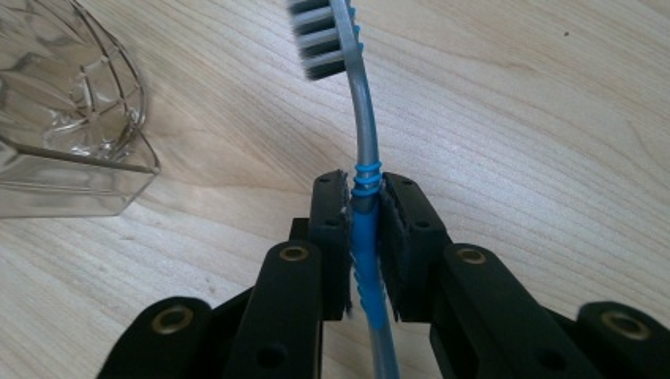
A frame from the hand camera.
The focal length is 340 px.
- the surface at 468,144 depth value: 14.5 cm.
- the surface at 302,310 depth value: 5.7 cm.
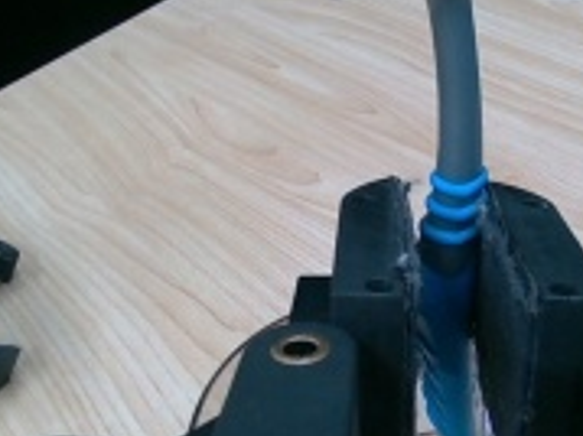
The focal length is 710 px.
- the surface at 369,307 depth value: 7.8 cm.
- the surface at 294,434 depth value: 6.1 cm.
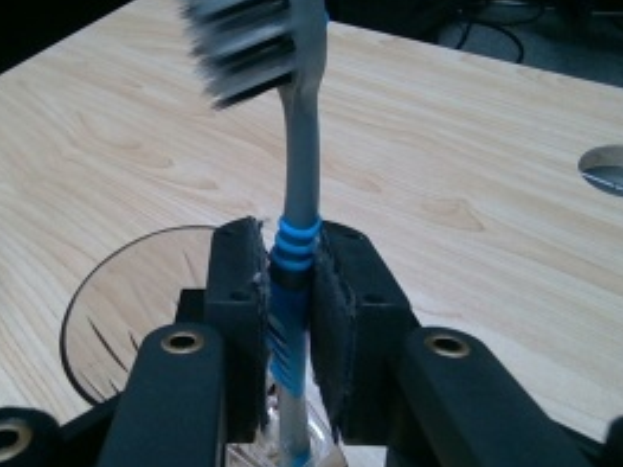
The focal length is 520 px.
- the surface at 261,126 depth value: 40.5 cm.
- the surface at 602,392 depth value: 24.4 cm.
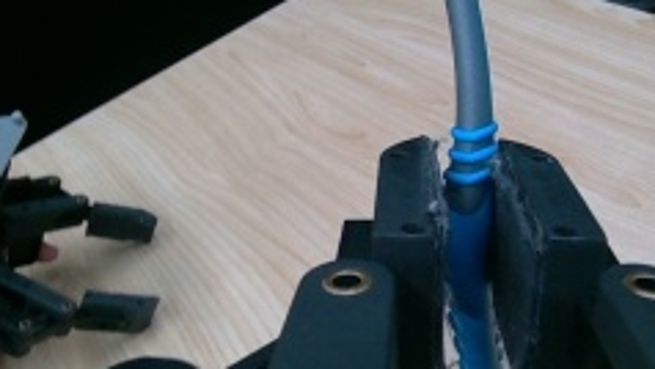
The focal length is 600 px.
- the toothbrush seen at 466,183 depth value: 9.4 cm.
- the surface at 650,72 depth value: 39.1 cm.
